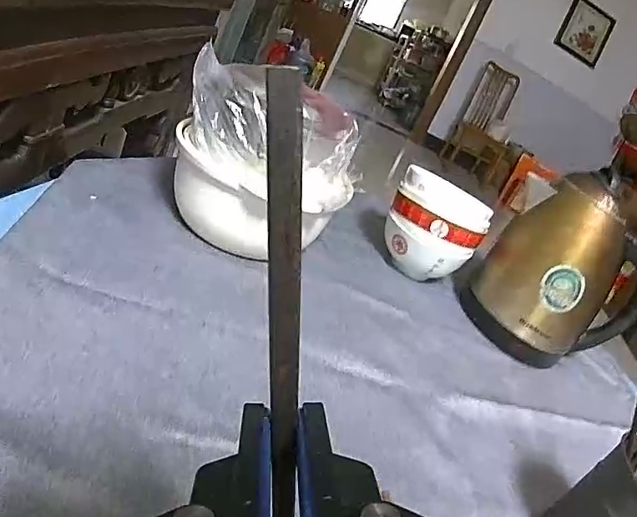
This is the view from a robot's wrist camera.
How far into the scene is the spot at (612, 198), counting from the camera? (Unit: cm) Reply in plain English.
Around 49cm.
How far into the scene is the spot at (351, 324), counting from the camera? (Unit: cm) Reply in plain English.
Around 46cm.
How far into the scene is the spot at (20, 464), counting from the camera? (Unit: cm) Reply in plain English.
Around 21cm.
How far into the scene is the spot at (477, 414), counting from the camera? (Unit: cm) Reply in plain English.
Around 42cm.
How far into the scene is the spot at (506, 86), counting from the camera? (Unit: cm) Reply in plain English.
Around 422cm.
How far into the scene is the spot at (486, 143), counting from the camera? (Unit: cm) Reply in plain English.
Around 429cm.
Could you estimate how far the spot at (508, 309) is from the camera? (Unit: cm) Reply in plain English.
Depth: 54cm.
